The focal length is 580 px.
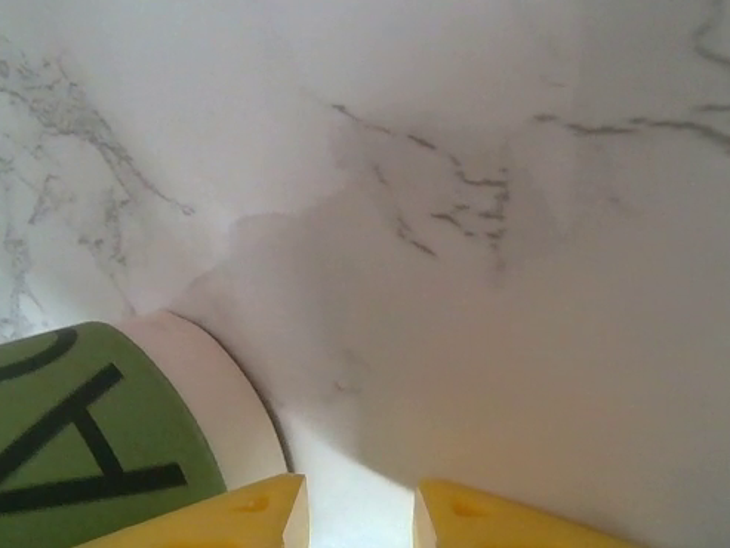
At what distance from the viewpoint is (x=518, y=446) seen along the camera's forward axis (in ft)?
0.25

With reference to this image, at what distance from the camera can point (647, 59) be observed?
0.172 feet

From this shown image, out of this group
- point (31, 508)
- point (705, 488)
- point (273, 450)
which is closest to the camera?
point (705, 488)

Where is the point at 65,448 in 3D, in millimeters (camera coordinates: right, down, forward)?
(-47, 27, 90)

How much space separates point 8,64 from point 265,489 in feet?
0.38

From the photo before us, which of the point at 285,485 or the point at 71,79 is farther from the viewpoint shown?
the point at 71,79

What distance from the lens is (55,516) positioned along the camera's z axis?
85 mm

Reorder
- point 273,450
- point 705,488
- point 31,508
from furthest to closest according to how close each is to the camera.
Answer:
1. point 273,450
2. point 31,508
3. point 705,488

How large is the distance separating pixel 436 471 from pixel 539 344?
0.100 feet

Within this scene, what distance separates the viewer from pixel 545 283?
0.07m

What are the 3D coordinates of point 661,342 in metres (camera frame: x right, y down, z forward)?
(0.031, 0.007, 0.060)

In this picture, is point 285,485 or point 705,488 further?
point 285,485

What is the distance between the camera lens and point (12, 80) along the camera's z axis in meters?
0.14

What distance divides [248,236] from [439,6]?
0.05 metres

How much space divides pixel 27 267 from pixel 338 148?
0.13 m

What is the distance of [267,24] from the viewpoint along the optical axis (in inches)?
3.13

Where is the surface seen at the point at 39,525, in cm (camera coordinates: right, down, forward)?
(-4.8, 3.7, 8.3)

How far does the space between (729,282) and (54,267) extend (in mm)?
157

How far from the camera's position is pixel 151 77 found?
100mm

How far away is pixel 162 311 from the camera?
0.406 ft

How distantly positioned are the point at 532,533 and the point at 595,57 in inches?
2.15

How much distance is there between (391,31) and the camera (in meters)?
0.07

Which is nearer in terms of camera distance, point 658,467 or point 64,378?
point 658,467
